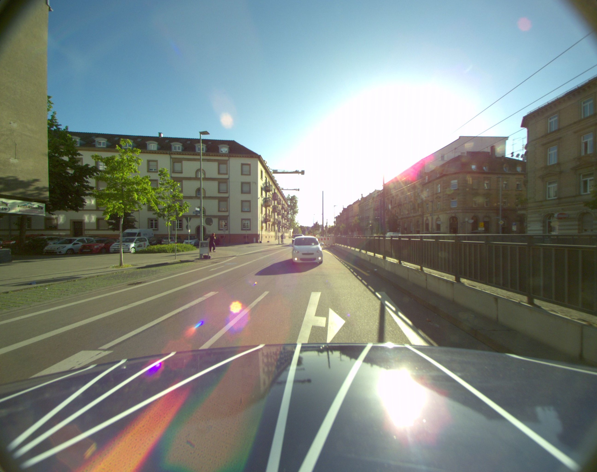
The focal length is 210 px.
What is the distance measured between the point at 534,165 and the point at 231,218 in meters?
41.7

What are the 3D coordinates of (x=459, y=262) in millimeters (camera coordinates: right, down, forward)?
(3217, 482, 4210)

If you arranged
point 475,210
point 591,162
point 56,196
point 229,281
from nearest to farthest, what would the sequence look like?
point 229,281
point 56,196
point 591,162
point 475,210

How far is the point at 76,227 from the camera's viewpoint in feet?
110

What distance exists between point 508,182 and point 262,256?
51.0 metres

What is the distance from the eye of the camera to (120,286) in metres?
7.87

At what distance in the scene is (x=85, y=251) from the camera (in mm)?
17222

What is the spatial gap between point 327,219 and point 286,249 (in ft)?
68.0

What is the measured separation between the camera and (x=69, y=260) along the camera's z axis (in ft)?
46.0

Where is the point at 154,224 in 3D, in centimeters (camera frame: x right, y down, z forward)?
(-2387, -236, 3457)

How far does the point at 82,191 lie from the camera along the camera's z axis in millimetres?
19007

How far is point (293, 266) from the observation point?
36.3 feet

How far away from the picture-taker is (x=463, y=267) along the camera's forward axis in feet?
13.3

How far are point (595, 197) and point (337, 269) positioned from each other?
23.7 m

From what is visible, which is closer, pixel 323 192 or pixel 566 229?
pixel 566 229

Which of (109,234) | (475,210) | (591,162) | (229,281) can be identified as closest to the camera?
(229,281)

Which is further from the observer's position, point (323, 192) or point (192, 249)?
point (323, 192)

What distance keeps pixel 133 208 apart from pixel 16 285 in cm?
506

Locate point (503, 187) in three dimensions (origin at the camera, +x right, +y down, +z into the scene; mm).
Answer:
(39216, -9705, 40328)

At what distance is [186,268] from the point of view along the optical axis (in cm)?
1155

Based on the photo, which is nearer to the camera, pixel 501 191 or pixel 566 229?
pixel 566 229

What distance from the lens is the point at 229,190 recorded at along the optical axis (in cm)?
3569

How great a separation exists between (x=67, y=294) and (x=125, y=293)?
1679mm
